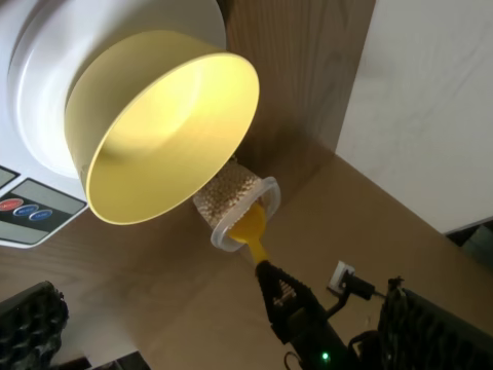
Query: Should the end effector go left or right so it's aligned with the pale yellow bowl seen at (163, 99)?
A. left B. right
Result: A
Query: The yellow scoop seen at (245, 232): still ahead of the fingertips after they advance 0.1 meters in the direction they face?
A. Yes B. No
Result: A
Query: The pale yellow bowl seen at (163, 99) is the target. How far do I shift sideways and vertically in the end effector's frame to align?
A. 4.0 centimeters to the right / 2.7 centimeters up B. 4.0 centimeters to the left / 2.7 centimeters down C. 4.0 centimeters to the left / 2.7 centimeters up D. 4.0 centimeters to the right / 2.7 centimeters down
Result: C
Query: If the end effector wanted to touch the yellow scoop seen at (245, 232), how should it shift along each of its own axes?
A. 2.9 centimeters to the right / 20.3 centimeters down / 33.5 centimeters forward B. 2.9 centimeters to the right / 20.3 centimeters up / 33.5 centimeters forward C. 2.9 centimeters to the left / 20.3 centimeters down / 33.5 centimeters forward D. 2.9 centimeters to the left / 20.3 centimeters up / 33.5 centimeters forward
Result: A
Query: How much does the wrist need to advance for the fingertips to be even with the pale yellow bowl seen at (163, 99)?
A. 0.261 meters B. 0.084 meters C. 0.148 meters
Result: C
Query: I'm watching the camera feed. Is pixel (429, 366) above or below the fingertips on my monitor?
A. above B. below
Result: B
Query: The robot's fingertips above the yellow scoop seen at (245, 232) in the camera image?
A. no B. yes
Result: A
